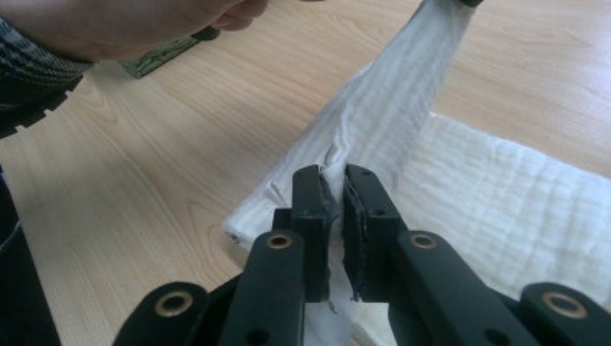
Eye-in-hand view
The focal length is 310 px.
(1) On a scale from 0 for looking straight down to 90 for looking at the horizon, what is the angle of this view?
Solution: About 39 deg.
